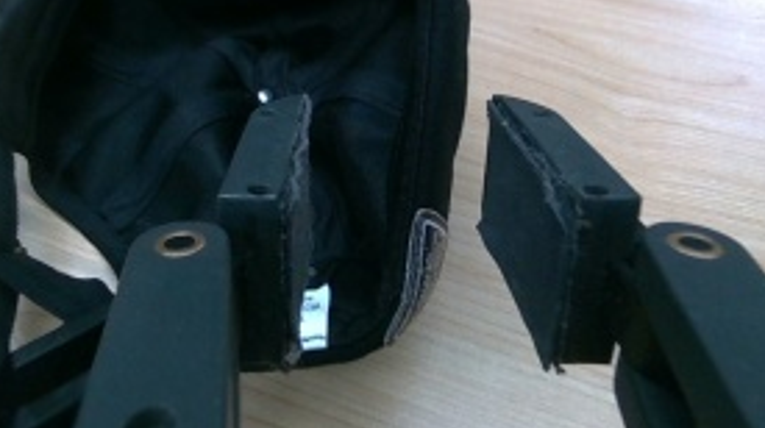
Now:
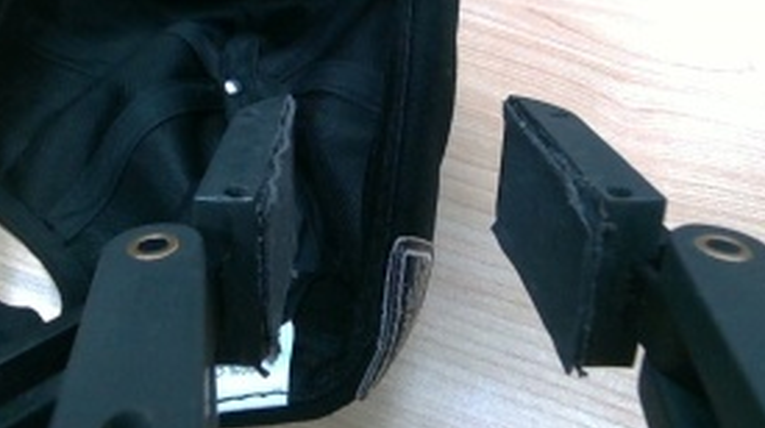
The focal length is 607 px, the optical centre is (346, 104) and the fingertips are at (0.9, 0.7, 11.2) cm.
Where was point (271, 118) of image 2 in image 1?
[289, 116]
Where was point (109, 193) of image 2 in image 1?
[157, 188]
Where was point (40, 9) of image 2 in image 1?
[94, 27]
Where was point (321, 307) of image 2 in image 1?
[347, 285]
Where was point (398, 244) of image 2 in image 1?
[419, 215]
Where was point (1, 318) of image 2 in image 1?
[71, 287]
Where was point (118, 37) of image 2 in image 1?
[161, 52]
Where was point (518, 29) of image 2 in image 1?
[525, 46]
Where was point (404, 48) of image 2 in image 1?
[424, 54]
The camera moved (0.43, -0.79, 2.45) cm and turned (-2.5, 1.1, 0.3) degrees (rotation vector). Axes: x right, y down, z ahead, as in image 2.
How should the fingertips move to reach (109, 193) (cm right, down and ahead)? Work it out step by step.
Same point in image 1: (157, 188)
Lens distortion: small
Without the rotation = (157, 188) rotated by (2.5, -1.1, -0.3) degrees = (146, 163)
Disparity in x = 146 - 109 = 37 px
Pixels from centre = 146 - 346 = -200 px
Depth = (focal length * move right - pixels from centre * move ahead) / disparity = (607 * 0.43 - (-200) * 2.45) / 37 = (261.01 - (-490)) / 37 = 751.01 / 37 = 20.3 cm
Right of the camera = (x - centre x) * depth / focal length = (109 - 346) * 20.3 / 607 = -7.9 cm
Down from the camera = (y - centre y) * depth / focal length = (193 - 104) * 20.3 / 607 = 3.0 cm
Offset = (right, down, depth) - fingertips = (-7.9, 3.0, 20.3) - (0.9, 0.7, 11.2) = (-8.8, 2.3, 9.1) cm
Between the fingers? no
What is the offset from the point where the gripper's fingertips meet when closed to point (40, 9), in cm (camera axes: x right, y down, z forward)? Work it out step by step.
Same point in image 1: (94, 27)
Lens distortion: small
Without the rotation = (94, 27) rotated by (2.5, -1.1, -0.3) degrees = (78, 1)
Disparity in x = 78 - 40 = 38 px
Pixels from centre = 78 - 346 = -268 px
Depth = (focal length * move right - pixels from centre * move ahead) / disparity = (607 * 0.43 - (-268) * 2.45) / 38 = (261.01 - (-656.6)) / 38 = 917.61 / 38 = 24.1 cm
Right of the camera = (x - centre x) * depth / focal length = (40 - 346) * 24.1 / 607 = -12.1 cm
Down from the camera = (y - centre y) * depth / focal length = (9 - 104) * 24.1 / 607 = -3.8 cm
Offset = (right, down, depth) - fingertips = (-12.1, -3.8, 24.1) - (0.9, 0.7, 11.2) = (-13.0, -4.5, 12.9) cm
Between the fingers? no
